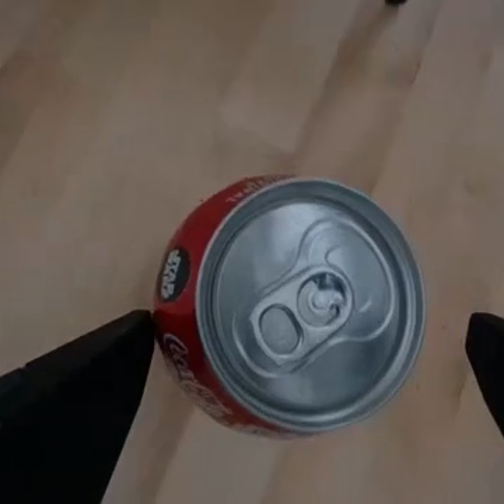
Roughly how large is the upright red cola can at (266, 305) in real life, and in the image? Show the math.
Real size ≈ 6.3 cm
Edges: (154, 305), (422, 305)
Size in the image = 422 - 154 = 268 px
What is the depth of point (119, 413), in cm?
8.8
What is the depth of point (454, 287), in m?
0.261
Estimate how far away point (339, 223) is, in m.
0.105
